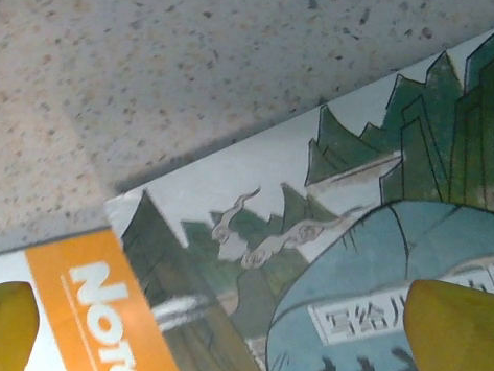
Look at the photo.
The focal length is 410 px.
In image pixel coordinates, with x growing rightward, does the illustrated book at pixel 369,240 have a smaller x value than the orange notebook at pixel 102,314? no
Claim one: the orange notebook at pixel 102,314 sits left of the illustrated book at pixel 369,240. Claim two: the orange notebook at pixel 102,314 sits right of the illustrated book at pixel 369,240. Which claim is false, the first claim or the second claim? the second claim
